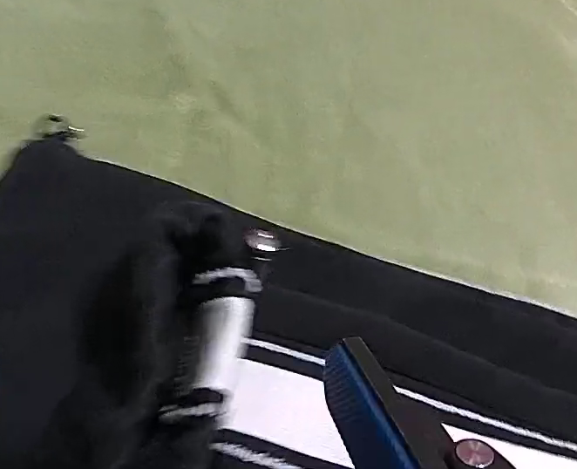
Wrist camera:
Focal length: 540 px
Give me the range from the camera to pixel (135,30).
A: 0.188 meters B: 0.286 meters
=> B: 0.286 meters
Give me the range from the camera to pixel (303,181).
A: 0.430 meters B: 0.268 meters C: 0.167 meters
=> B: 0.268 meters
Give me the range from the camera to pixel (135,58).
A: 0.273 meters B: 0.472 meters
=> A: 0.273 meters
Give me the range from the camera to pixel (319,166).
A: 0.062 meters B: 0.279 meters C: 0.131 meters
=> B: 0.279 meters
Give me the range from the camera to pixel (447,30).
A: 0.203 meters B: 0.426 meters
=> B: 0.426 meters
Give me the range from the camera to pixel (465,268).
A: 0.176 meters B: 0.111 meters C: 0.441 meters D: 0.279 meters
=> D: 0.279 meters
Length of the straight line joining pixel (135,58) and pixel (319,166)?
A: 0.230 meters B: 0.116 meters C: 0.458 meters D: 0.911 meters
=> B: 0.116 meters
